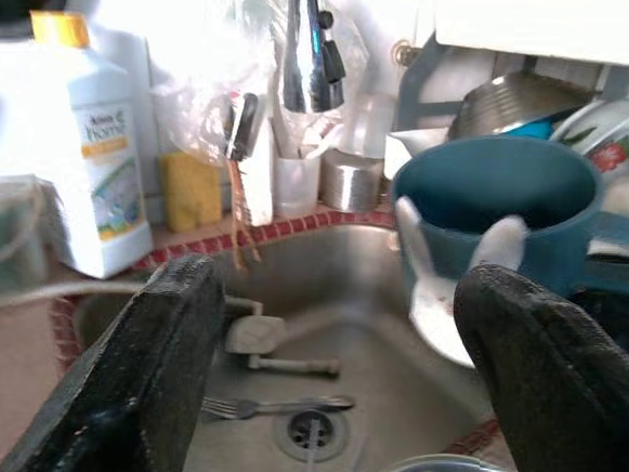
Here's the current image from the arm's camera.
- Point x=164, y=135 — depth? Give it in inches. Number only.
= 19.3
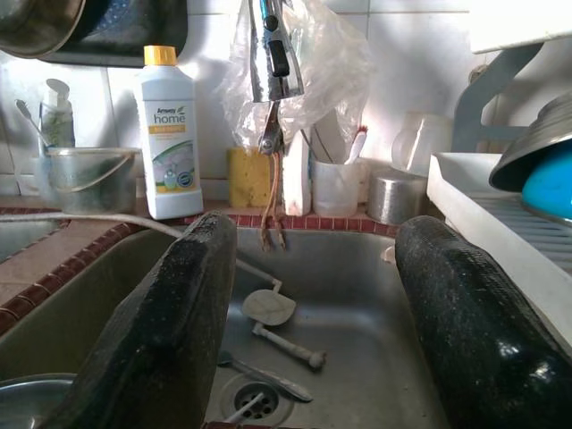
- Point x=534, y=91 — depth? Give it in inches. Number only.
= 20.3
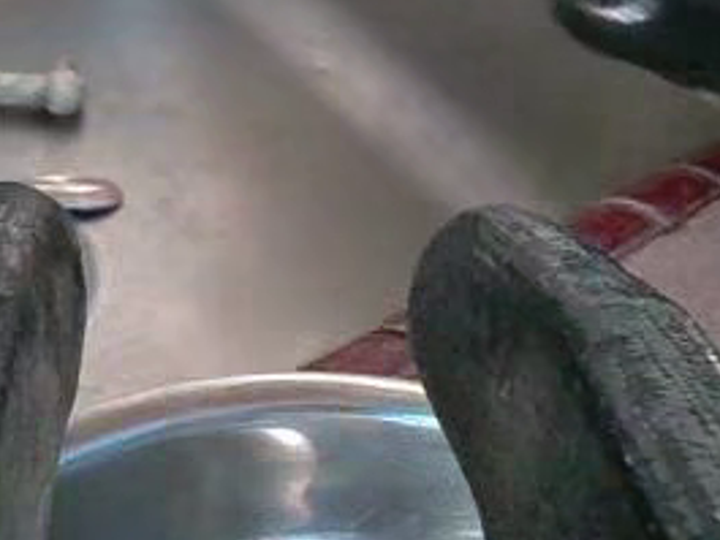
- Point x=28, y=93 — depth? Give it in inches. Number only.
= 16.3
